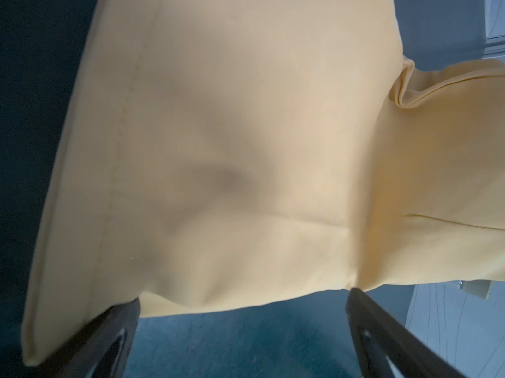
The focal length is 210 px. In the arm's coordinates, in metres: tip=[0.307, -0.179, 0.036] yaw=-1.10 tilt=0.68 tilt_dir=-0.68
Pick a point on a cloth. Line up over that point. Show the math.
Cloth: at (271, 167)
Going straight down, the gripper lands at: (218, 284)
Gap right in the picture ≈ 0.034 m
Gap up in the picture ≈ 0.053 m
Picture right, in the arm's axes = (cos(yaw), sin(yaw)) = (cos(-1.10), sin(-1.10)) = (0.454, -0.891)
Picture up, in the arm's axes = (-sin(yaw), cos(yaw)) = (0.891, 0.454)
Move = gap right × picture right + gap up × picture up = 0.034 × (0.454, -0.891) + 0.053 × (0.891, 0.454) = (0.063, -0.006) m
Target = tip + move = (0.307, -0.179) + (0.063, -0.006) = (0.370, -0.185) m
Distance to move = √(0.063² + (-0.006)²) = 0.063 m
Lined up before moving (within 0.02 m)? 0.063 ≥ 0.02, so no
